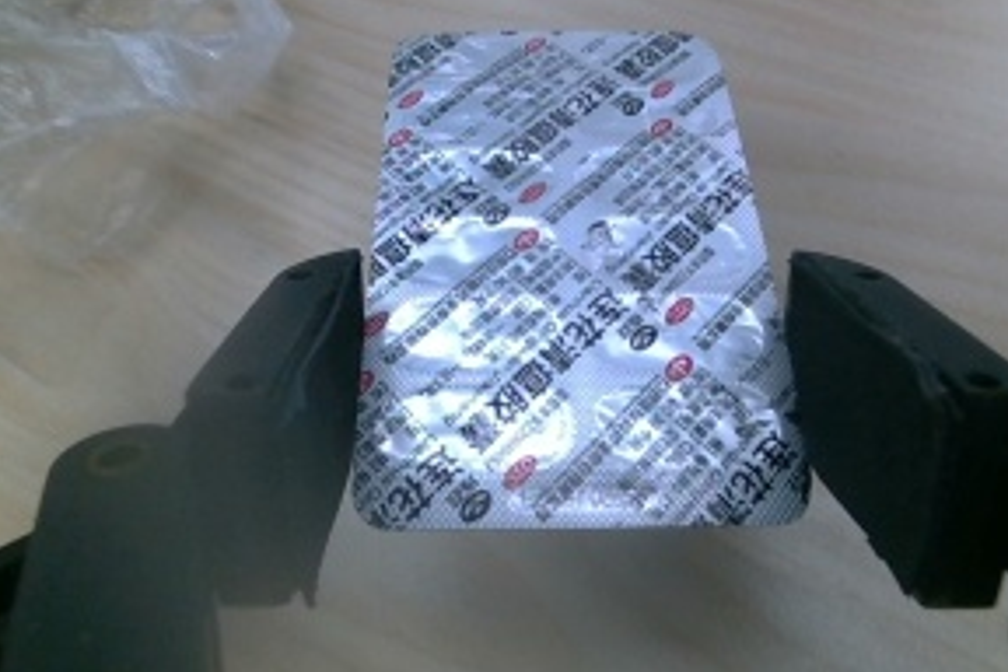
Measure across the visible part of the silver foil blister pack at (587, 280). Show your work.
True size ≈ 4.9 cm
Endpoints: (369, 280), (771, 280)
Size in pixels = 771 - 369 = 402 px
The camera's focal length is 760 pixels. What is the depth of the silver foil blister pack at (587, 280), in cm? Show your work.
Depth = focal length · true size / size in pixels = 760 · 4.9 / 402 = 9.3 cm
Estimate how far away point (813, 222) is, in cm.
16.8
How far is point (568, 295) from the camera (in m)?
0.09
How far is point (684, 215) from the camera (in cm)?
9.6
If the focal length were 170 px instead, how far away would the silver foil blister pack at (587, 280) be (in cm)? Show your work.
Depth = focal length · true size / size in pixels = 170 · 4.9 / 402 = 2.1 cm
